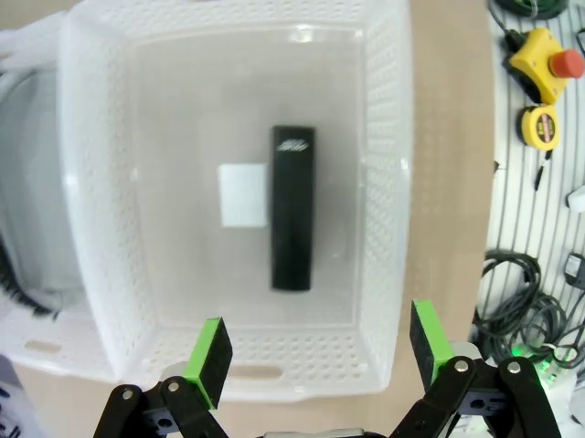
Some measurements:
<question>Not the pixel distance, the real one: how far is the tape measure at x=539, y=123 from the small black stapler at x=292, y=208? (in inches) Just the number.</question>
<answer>14.1</answer>
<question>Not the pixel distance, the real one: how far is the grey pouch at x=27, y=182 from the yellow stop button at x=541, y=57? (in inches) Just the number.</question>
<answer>22.0</answer>
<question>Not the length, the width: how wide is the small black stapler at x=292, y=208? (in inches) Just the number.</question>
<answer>1.2</answer>
